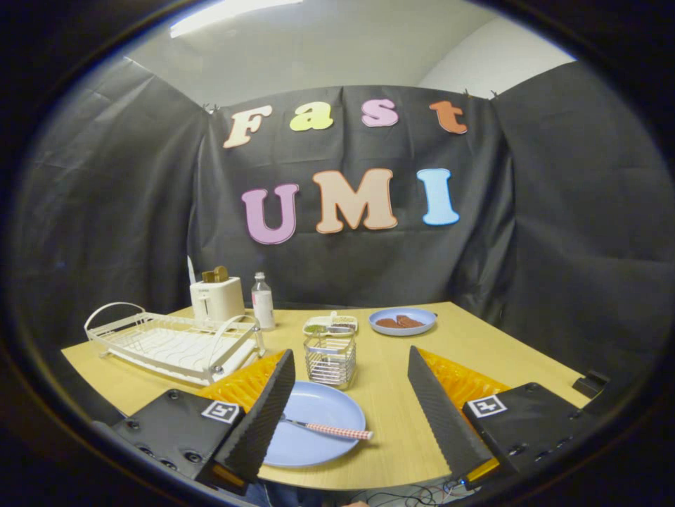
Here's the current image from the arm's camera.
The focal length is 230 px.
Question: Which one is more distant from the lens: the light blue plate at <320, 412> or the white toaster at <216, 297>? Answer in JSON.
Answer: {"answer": "white toaster"}

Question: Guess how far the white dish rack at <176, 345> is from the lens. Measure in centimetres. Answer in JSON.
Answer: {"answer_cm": 45.3}

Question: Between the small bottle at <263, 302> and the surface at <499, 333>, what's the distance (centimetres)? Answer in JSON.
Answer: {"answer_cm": 66.5}

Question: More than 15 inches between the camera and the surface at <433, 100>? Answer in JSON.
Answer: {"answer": true}

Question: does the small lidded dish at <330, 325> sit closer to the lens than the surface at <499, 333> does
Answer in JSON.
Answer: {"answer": false}

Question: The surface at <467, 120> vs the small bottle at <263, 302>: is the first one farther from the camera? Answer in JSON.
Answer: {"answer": true}

